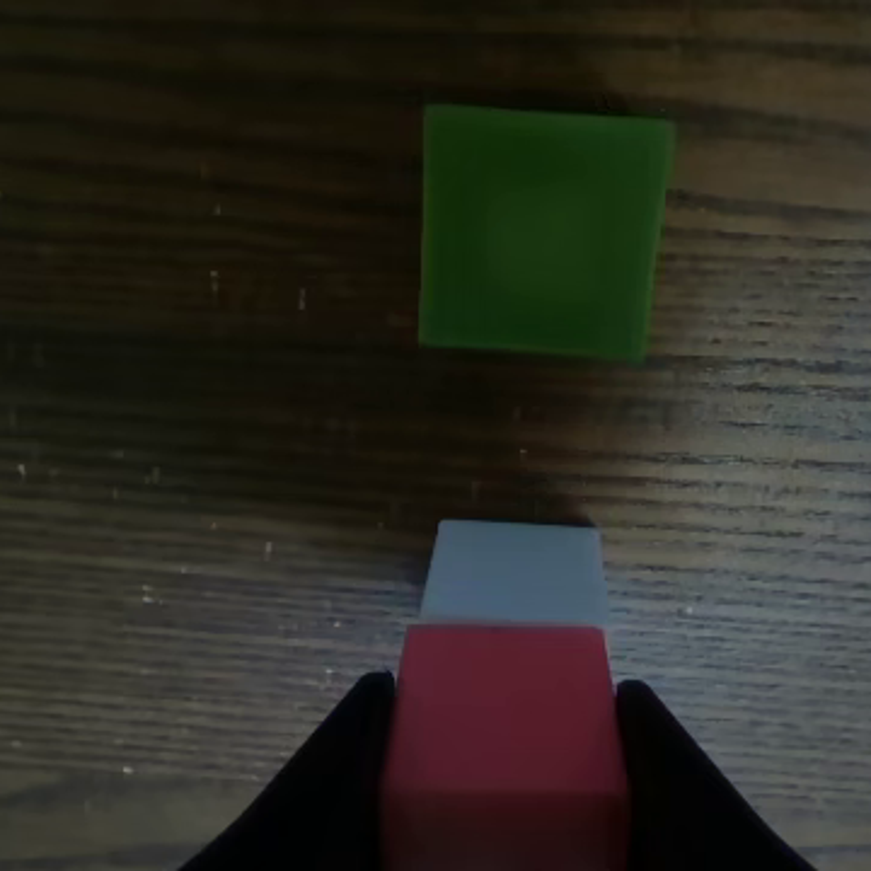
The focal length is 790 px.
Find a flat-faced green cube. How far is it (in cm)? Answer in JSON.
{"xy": [540, 231], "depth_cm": 8.6}
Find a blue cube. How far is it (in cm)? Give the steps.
Position in the image: (511, 574)
Edges: (428, 570), (602, 575)
Size in pixels = √((602 - 428)² + (575 - 570)²) = 174 px
Real size ≈ 2.5 cm
Distance from the camera = focal length × real size / size in pixels = 790 × 2.5 / 174 = 11.4 cm
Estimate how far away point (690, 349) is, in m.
0.116
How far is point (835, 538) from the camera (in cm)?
12.6
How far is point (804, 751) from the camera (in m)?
0.143
